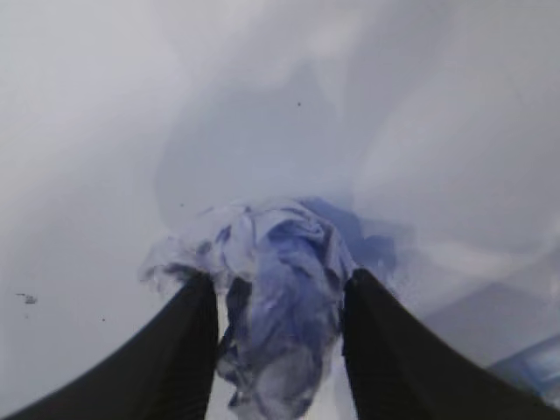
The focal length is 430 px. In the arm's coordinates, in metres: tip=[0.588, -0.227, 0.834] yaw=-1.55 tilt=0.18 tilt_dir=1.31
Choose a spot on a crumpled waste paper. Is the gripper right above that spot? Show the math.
Crumpled waste paper: pixel (289, 254)
Going straight down, the gripper lands at: (278, 283)
Error right in the image ≈ 0.004 m
Error up in the image ≈ 0.017 m
Image right, in the arm's axes = (cos(yaw), sin(yaw)) = (cos(-1.55), sin(-1.55)) = (0.021, -1.000)
Image up, in the arm's axes = (-sin(yaw), cos(yaw)) = (1.000, 0.021)
Move = error right * image right + error up * image up = 0.004 * (0.021, -1.000) + 0.017 * (1.000, 0.021) = (0.017, -0.004) m
Goal = tip + move = (0.588, -0.227) + (0.017, -0.004) = (0.605, -0.231) m
Length of the move = sqrt(0.017^2 + (-0.004)^2) = 0.017 m
Lined up (within 0.02 m)? 0.017 < 0.02, so yes
